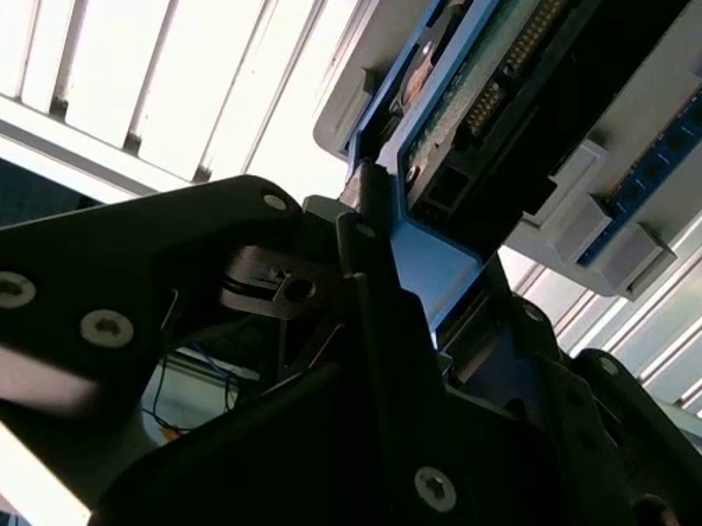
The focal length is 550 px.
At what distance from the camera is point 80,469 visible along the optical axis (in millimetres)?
68

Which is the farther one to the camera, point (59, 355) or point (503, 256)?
point (503, 256)

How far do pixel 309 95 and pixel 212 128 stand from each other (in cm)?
5.6

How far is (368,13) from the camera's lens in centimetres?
25.9

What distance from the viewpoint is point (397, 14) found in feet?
0.822

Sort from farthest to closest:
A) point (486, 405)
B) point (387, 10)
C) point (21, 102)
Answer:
1. point (21, 102)
2. point (387, 10)
3. point (486, 405)

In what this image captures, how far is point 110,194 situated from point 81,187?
0.053 ft

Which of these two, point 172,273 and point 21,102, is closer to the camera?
point 172,273

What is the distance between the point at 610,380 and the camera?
11.4 cm

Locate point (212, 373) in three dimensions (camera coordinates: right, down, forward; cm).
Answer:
(-31.8, 25.6, 129.2)

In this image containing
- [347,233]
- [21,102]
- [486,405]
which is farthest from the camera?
[21,102]

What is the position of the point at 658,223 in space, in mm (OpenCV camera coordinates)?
(171, -22, 298)

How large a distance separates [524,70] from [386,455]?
86mm

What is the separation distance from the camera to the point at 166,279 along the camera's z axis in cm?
9.3

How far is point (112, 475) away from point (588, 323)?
33.2 cm

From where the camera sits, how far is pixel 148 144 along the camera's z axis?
30.2 centimetres

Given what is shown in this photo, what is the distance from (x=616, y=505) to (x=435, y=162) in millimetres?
82

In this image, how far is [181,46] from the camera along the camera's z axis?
273 mm

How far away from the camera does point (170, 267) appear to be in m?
0.094

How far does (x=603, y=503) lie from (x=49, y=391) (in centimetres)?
7.5

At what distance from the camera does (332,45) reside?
26.8 cm

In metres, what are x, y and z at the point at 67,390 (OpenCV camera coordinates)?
(-0.034, 0.016, 0.069)
